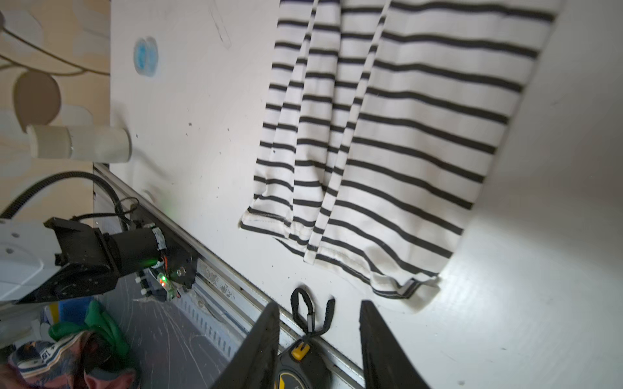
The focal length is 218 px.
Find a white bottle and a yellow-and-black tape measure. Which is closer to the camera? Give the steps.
White bottle: pixel (80, 143), depth ~ 36.4 cm
Yellow-and-black tape measure: pixel (301, 363), depth ~ 6.3 cm
Comparison: 6.3 < 36.4
Closer to the camera: yellow-and-black tape measure
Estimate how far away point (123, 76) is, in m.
0.41
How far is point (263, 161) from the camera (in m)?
0.25
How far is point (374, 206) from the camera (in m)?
0.19
